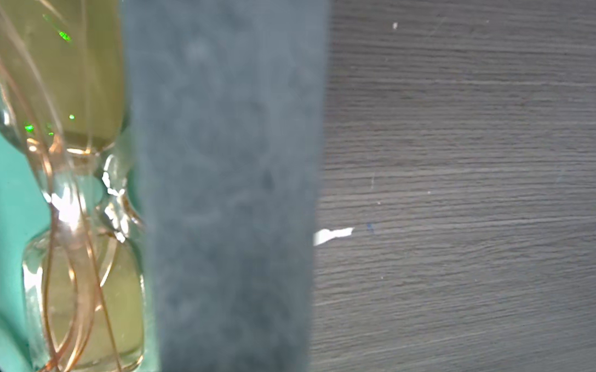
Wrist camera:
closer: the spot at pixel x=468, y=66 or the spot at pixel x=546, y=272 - the spot at pixel x=468, y=66
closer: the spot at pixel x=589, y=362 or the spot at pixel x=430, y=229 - the spot at pixel x=430, y=229
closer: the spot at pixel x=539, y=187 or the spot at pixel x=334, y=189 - the spot at pixel x=334, y=189
